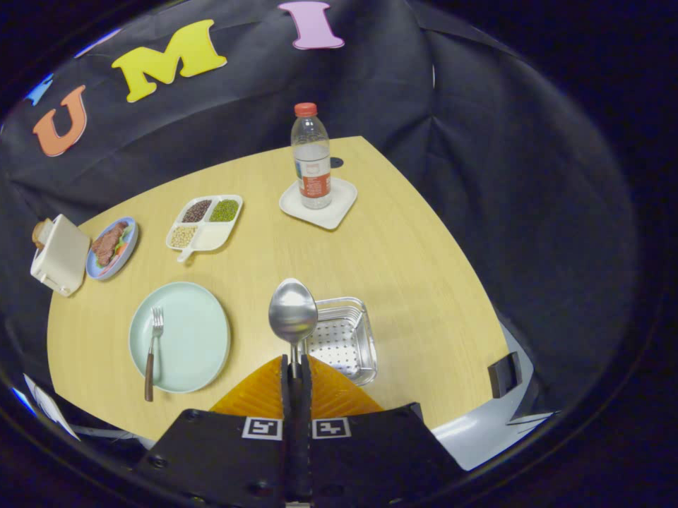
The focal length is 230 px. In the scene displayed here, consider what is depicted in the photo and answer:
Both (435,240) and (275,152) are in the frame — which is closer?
(435,240)

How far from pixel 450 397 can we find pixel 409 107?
37.70 inches

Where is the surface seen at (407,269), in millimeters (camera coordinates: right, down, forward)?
(113, 28, 362)

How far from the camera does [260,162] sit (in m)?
0.573

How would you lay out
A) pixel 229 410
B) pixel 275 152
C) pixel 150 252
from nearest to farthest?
pixel 229 410, pixel 150 252, pixel 275 152

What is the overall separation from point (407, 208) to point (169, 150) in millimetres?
786

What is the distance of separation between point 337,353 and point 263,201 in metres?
0.377

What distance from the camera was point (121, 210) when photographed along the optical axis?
47.9 centimetres

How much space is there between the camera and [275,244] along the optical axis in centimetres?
39.1

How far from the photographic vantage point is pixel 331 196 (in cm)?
45.6

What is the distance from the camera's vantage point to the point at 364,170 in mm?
532

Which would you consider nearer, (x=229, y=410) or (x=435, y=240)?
(x=229, y=410)

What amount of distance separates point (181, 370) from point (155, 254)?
29.7 centimetres

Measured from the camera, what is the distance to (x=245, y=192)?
1.593ft

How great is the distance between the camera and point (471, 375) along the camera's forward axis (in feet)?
0.801

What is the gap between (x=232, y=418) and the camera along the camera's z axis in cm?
5.4

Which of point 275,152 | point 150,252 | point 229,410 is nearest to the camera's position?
point 229,410

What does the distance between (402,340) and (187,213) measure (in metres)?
0.519

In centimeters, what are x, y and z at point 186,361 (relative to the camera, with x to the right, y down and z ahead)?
(-22.2, 18.9, 24.7)

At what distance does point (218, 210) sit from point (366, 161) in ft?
1.311

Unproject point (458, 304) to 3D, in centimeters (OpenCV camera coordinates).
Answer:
(19.4, 8.9, 32.1)

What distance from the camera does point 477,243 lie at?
32.93 inches
